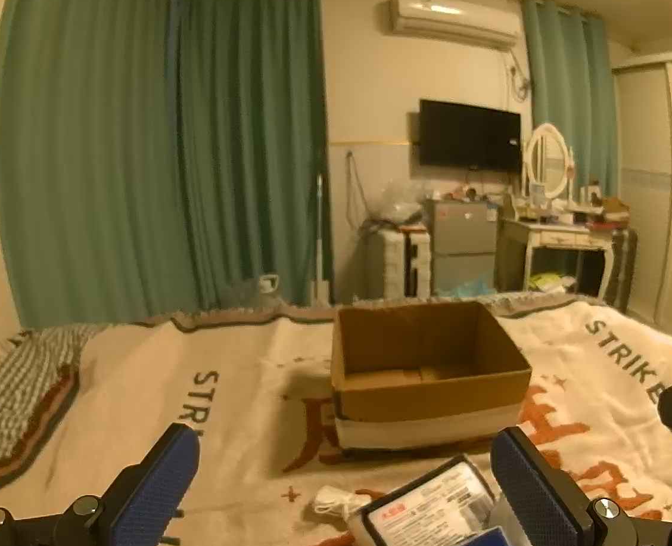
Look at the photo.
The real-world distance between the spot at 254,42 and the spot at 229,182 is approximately 0.98 meters.
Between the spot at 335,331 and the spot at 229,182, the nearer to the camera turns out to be the spot at 335,331.
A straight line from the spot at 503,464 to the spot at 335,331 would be 0.37 meters long.
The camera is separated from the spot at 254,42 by 2.02 meters.
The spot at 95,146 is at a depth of 1.16 meters.
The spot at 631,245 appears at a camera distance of 1.98 meters.
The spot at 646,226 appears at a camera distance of 1.98 meters.
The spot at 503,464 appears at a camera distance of 0.09 meters.
